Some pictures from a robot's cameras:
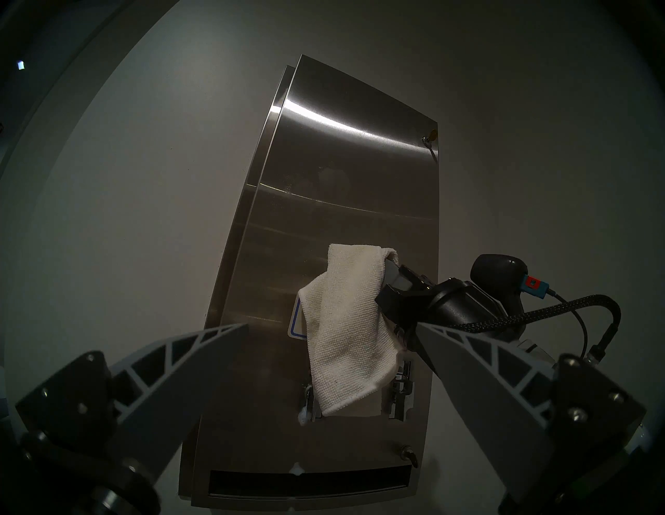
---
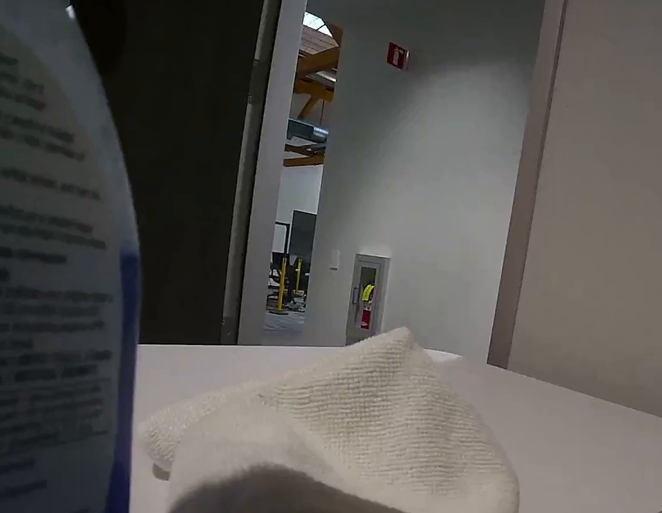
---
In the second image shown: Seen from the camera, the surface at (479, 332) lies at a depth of 2803 mm.
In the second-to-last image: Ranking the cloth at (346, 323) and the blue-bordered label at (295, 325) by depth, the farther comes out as the blue-bordered label.
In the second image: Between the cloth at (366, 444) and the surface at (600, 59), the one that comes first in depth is the cloth at (366, 444).
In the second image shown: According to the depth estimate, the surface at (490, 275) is 2781 mm from the camera.
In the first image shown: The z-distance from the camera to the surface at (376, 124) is 424 mm.
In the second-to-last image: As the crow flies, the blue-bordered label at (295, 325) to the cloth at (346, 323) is 87 mm.
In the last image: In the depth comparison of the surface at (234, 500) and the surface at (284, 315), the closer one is the surface at (234, 500).
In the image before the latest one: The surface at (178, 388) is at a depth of 69 mm.
